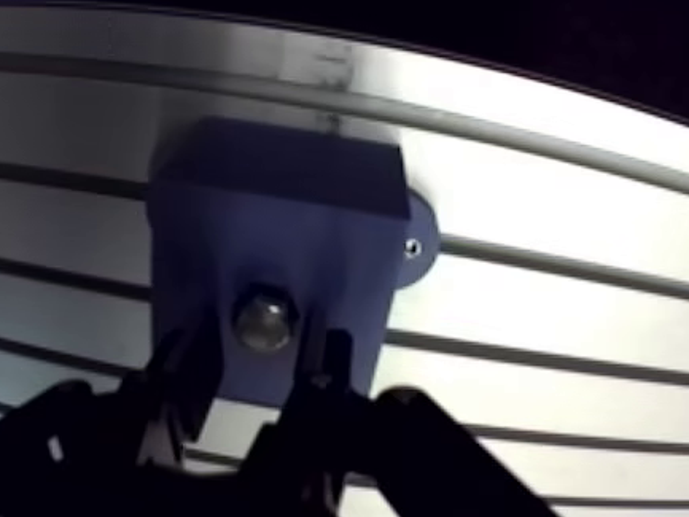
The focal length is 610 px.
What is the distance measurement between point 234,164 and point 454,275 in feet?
0.370

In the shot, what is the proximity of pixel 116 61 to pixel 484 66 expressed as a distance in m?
0.144

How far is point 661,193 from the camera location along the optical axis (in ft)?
0.760

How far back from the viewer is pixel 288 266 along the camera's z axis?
177 millimetres

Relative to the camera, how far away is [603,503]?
12.93 inches

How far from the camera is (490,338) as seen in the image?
269 mm

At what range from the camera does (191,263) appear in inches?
6.95

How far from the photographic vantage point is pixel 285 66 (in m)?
0.217

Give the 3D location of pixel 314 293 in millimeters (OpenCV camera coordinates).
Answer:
(-9, 10, 180)

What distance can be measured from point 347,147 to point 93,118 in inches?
4.16

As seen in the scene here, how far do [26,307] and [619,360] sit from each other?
0.294m

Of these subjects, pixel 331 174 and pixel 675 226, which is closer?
pixel 331 174

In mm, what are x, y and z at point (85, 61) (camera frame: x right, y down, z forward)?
(-106, -81, 224)

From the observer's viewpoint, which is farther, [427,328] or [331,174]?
[427,328]

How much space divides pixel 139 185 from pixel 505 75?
0.155 meters

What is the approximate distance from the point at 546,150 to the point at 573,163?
12mm

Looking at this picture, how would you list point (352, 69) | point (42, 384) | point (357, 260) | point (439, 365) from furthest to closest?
1. point (42, 384)
2. point (439, 365)
3. point (352, 69)
4. point (357, 260)

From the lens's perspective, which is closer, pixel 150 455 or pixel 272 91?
pixel 150 455

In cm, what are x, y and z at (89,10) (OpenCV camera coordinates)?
(-10.0, -9.7, 20.9)

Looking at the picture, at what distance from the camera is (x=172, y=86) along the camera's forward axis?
225mm

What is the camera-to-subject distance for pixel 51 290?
0.885 ft

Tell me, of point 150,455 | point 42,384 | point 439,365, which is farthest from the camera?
point 42,384

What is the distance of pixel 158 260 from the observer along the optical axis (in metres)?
0.176
